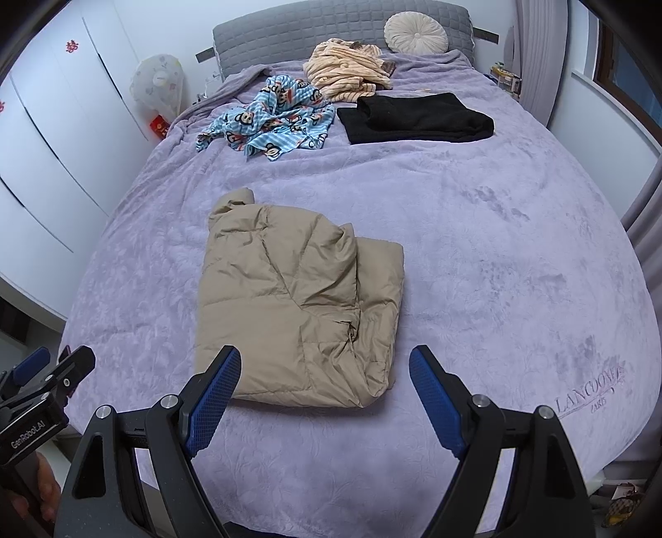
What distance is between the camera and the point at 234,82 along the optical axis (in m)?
0.95

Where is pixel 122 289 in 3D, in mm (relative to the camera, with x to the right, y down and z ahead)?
(-525, 20, 512)

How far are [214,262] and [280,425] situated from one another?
261 millimetres

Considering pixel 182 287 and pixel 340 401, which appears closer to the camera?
pixel 340 401

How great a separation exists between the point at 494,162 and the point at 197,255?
0.79 metres

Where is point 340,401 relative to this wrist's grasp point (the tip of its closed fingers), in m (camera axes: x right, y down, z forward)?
(0.018, 0.096, 0.131)

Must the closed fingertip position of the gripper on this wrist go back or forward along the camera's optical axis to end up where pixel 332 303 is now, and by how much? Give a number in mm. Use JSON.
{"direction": "forward", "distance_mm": 201}

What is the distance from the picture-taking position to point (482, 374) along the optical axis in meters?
0.31

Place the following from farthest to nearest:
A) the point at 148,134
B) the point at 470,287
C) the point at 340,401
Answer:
the point at 148,134 > the point at 470,287 > the point at 340,401

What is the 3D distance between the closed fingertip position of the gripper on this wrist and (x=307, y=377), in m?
0.16

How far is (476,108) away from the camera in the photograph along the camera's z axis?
68.9 centimetres

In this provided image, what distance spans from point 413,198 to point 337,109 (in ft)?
1.45

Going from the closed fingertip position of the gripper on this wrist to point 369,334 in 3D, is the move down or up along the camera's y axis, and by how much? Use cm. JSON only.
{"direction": "down", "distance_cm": 2.8}

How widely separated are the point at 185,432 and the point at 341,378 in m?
0.23

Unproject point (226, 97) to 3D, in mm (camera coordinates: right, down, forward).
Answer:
(-479, -921, 951)

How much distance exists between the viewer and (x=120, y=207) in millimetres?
664

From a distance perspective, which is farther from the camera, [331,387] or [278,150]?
[278,150]

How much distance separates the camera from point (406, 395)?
0.32 metres

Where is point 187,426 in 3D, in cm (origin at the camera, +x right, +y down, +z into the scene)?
(-4.3, 4.6, 6.3)

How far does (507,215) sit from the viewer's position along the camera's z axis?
43.2cm

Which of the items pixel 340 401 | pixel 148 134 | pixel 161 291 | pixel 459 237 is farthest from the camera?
pixel 148 134

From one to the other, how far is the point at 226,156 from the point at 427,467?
90.8 cm

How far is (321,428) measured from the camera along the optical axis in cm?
30.8

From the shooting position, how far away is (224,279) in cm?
34.3

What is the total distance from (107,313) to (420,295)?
726 mm

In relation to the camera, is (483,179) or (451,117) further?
(451,117)

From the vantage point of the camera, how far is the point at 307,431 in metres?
0.31
